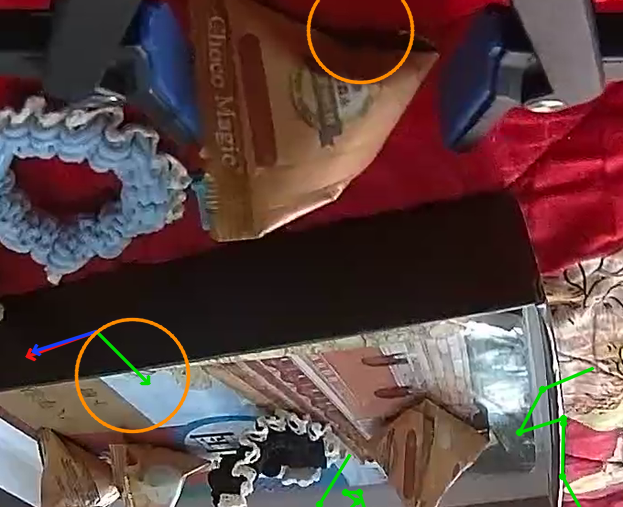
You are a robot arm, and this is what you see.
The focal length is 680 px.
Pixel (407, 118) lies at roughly 179 mm from the camera.
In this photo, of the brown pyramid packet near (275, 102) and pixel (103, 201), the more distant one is pixel (103, 201).
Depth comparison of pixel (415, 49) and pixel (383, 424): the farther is pixel (383, 424).
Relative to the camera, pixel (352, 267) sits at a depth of 198 mm.
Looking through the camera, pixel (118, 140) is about 171 mm away.
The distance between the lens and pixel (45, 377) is 215 mm.
